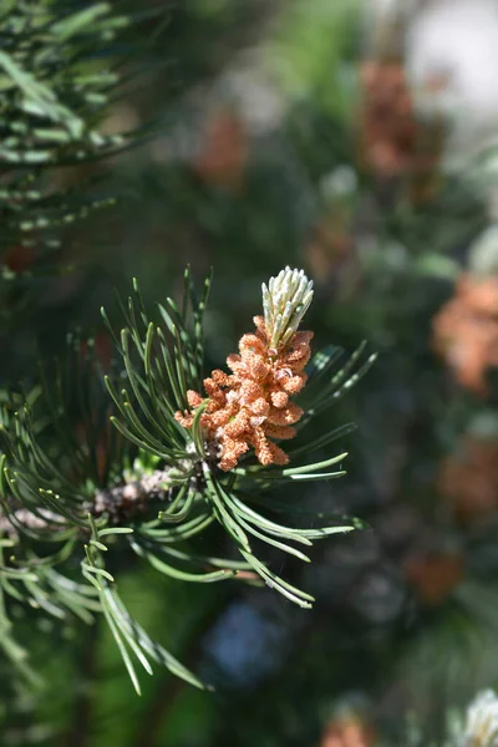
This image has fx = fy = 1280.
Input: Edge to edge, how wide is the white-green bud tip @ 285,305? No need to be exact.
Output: 1 cm
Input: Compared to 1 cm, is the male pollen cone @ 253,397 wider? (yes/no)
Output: yes
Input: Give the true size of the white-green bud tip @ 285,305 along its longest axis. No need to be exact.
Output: 2 cm
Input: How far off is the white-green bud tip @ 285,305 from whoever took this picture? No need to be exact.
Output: 31 cm
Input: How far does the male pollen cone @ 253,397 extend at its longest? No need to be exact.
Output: 4 cm
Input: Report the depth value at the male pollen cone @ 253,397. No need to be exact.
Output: 32 cm
